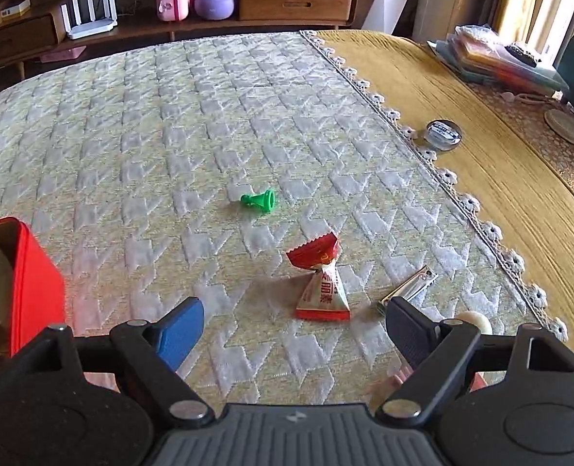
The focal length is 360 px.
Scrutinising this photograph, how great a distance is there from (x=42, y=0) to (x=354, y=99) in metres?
1.679

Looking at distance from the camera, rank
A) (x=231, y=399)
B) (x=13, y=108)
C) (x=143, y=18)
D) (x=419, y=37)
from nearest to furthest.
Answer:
(x=231, y=399) → (x=13, y=108) → (x=143, y=18) → (x=419, y=37)

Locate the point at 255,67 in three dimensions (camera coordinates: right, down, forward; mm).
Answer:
(-41, -209, 426)

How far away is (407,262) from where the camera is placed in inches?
10.04

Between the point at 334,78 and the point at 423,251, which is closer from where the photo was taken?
the point at 423,251

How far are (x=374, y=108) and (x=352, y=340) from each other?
269mm

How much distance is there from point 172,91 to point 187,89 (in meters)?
0.018

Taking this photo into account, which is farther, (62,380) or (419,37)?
(419,37)

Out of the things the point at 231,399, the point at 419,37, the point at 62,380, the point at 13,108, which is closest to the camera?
the point at 62,380

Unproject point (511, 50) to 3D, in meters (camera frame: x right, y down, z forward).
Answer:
(0.360, -0.290, 0.446)

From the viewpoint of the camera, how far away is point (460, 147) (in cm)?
35.3

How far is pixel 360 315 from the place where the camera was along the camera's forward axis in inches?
8.92

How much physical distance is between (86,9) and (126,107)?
1484 millimetres

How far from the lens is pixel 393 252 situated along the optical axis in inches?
10.21

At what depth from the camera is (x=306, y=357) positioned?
0.207m

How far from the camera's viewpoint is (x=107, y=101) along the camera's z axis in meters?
0.366

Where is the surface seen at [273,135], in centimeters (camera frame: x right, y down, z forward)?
(-1.3, -9.2, 33.7)

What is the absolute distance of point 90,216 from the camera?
0.860ft

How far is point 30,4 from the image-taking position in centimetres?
111.3

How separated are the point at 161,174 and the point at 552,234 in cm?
36.7

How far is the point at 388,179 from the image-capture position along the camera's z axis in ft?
1.014

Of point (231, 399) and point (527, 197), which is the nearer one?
point (231, 399)

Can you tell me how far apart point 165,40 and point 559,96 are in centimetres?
158.6
